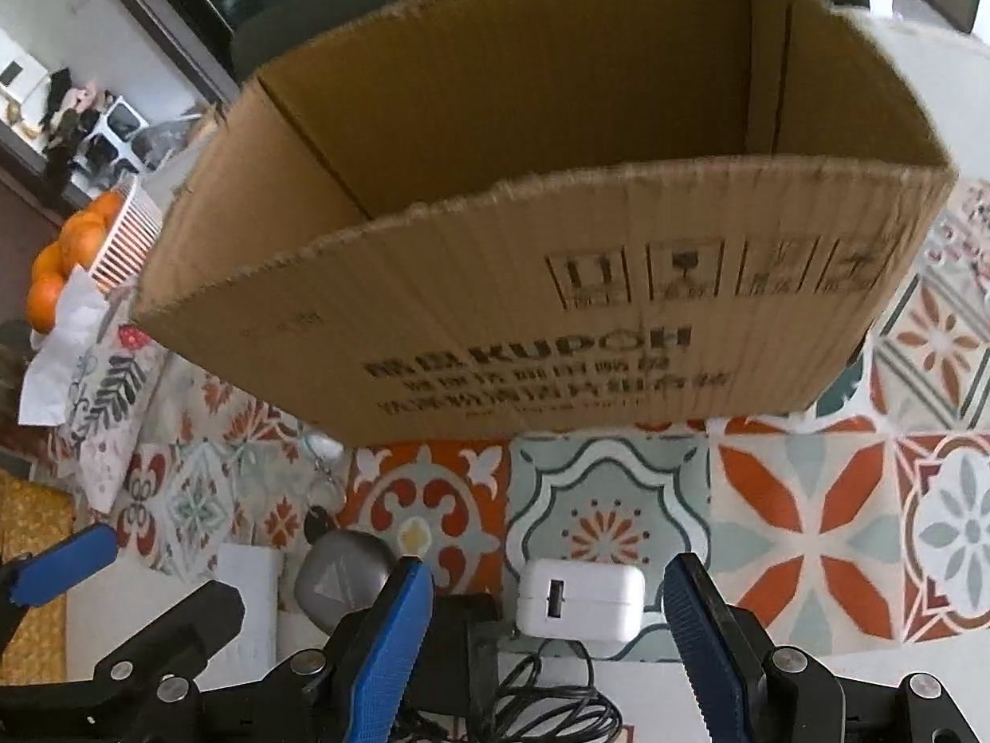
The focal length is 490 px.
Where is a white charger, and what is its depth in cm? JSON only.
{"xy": [567, 596], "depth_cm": 16.4}
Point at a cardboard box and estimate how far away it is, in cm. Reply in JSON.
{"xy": [619, 186], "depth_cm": 7.8}
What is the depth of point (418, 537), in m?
0.23
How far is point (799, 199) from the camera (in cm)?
7.6
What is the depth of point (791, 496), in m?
0.20
